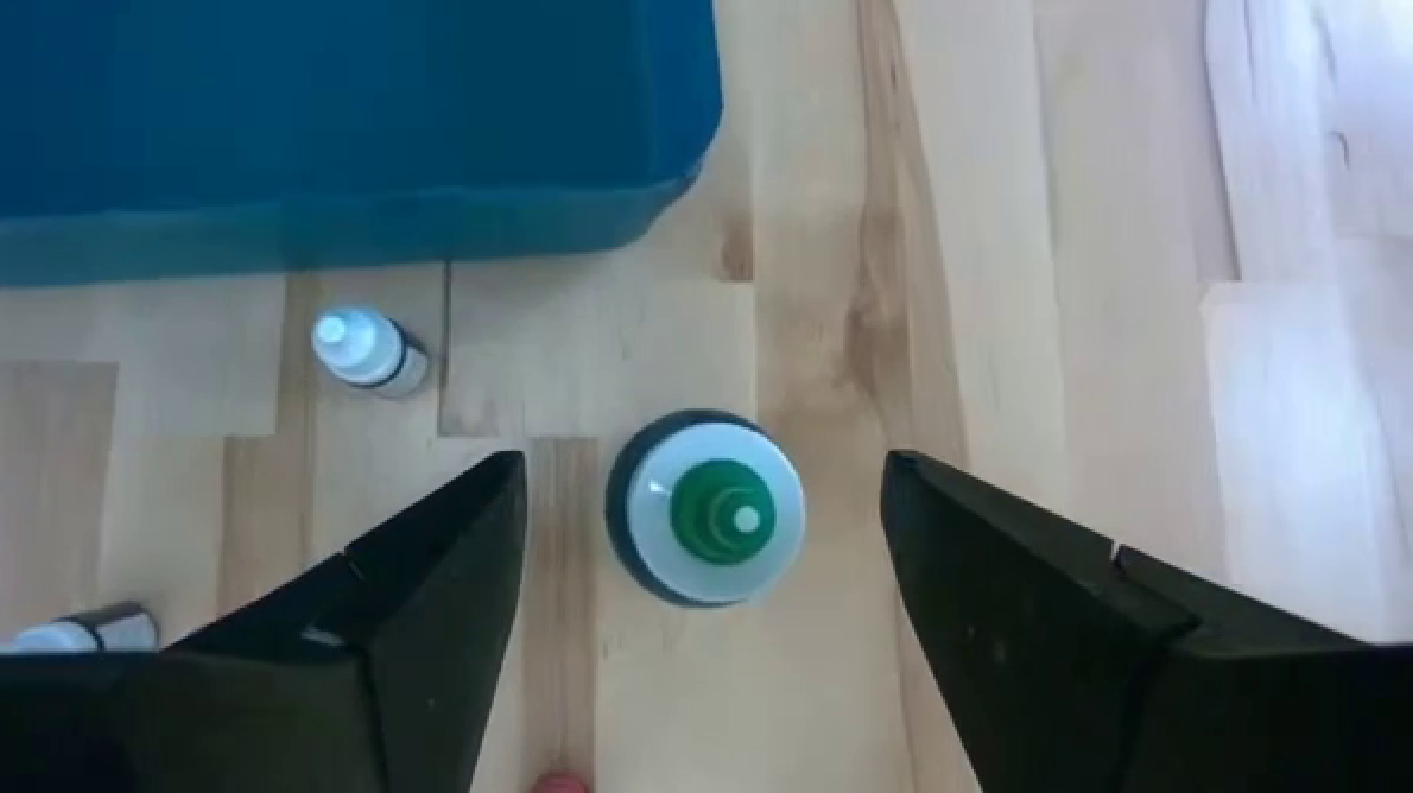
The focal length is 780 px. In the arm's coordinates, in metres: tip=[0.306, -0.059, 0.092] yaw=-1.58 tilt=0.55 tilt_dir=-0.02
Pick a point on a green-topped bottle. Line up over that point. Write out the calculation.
Green-topped bottle: pixel (708, 509)
Going straight down, the gripper lands at: (721, 495)
Gap right in the image ≈ -0.002 m
Gap up in the image ≈ -0.002 m
Image right, in the arm's axes = (cos(yaw), sin(yaw)) = (cos(-1.58), sin(-1.58)) = (-0.009, -1.000)
Image up, in the arm's axes = (-sin(yaw), cos(yaw)) = (1.000, -0.009)
Move = gap right × image right + gap up × image up = -0.002 × (-0.009, -1.000) + (-0.002) × (1.000, -0.009) = (-0.002, 0.002) m
Goal = tip + move = (0.306, -0.059) + (-0.002, 0.002) = (0.304, -0.057) m
Length of the move = √((-0.002)² + 0.002²) = 0.003 m
Lined up before the move (within 0.02 m)? 0.003 < 0.02, so yes
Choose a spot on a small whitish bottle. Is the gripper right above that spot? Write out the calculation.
Small whitish bottle: pixel (369, 347)
Going straight down, the gripper lands at: (721, 495)
Gap right in the image ≈ -0.072 m
Gap up in the image ≈ 0.033 m
Image right, in the arm's axes = (cos(yaw), sin(yaw)) = (cos(-1.58), sin(-1.58)) = (-0.009, -1.000)
Image up, in the arm's axes = (-sin(yaw), cos(yaw)) = (1.000, -0.009)
Move = gap right × image right + gap up × image up = -0.072 × (-0.009, -1.000) + 0.033 × (1.000, -0.009) = (0.034, 0.072) m
Goal = tip + move = (0.306, -0.059) + (0.034, 0.072) = (0.340, 0.013) m
Length of the move = √(0.034² + 0.072²) = 0.080 m
Lined up (within 0.02 m)? 0.080 ≥ 0.02, so no
